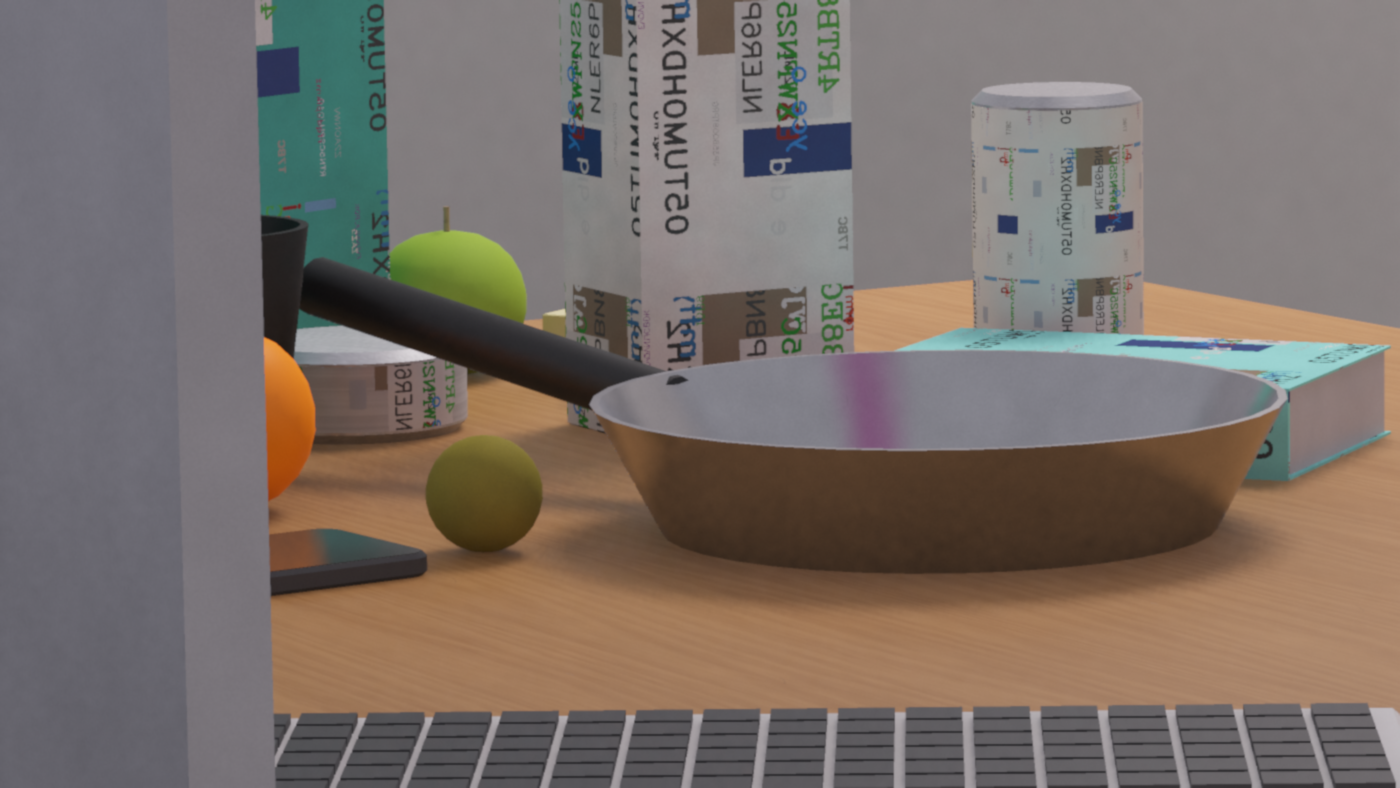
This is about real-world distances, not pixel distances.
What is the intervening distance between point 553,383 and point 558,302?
3.823 m

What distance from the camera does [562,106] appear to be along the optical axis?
8.163 ft

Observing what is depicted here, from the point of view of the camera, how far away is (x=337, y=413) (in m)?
2.458

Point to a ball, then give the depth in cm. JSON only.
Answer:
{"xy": [484, 493], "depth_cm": 219.6}

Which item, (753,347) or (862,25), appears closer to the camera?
(753,347)

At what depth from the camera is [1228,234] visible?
5598mm

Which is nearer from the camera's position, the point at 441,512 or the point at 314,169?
the point at 441,512

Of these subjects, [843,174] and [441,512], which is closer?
[441,512]

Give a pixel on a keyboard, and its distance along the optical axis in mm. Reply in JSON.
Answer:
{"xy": [849, 748], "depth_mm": 1786}

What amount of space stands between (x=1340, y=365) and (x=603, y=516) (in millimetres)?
293

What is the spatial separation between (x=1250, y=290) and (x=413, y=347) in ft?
10.681

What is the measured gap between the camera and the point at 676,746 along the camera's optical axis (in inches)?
70.59

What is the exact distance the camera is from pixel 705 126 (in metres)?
2.447

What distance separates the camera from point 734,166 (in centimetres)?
245.5

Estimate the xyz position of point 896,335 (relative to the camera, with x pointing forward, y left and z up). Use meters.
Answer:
(2.742, -0.082, 0.025)

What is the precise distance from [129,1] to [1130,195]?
1.194 meters

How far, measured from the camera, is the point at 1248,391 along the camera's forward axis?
2280 millimetres

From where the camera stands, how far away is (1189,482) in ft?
7.148

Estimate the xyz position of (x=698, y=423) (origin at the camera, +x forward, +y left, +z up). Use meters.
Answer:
(2.318, 0.001, -0.010)
